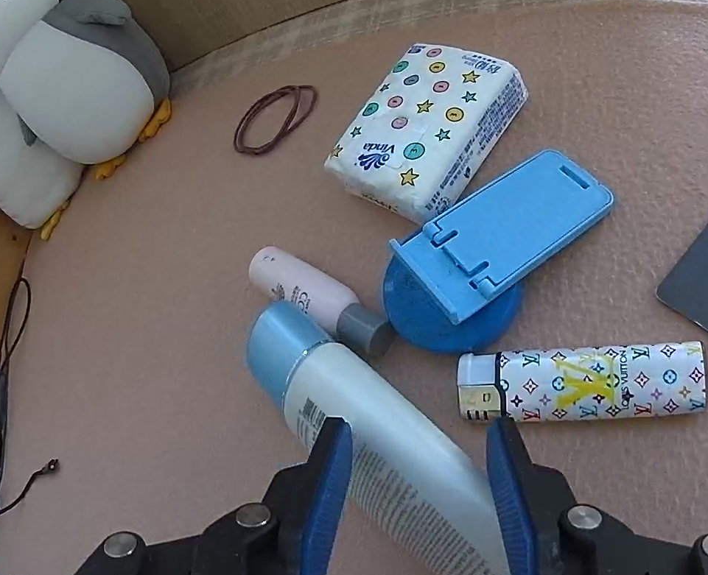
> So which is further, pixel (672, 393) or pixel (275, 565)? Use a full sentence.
Of the pair pixel (672, 393) and pixel (275, 565), the one farther out is pixel (672, 393).
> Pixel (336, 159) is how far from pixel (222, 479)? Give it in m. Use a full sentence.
The straight-line distance between pixel (222, 479) and pixel (336, 159) is 0.15 m.
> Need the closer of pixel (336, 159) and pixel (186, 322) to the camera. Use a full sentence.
Comparing pixel (336, 159) with pixel (186, 322), the nearer to the camera is pixel (336, 159).
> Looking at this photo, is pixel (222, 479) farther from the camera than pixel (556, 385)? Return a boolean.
True
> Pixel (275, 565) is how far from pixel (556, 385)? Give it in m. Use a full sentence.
The actual distance between pixel (556, 385) and pixel (275, 565) is close to 0.10 m.
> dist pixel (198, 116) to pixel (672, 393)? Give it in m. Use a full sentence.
The direct distance between pixel (198, 116) and pixel (672, 393) works out to 0.34 m.
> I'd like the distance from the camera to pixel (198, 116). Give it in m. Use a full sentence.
The camera sees pixel (198, 116) at a depth of 0.32 m.
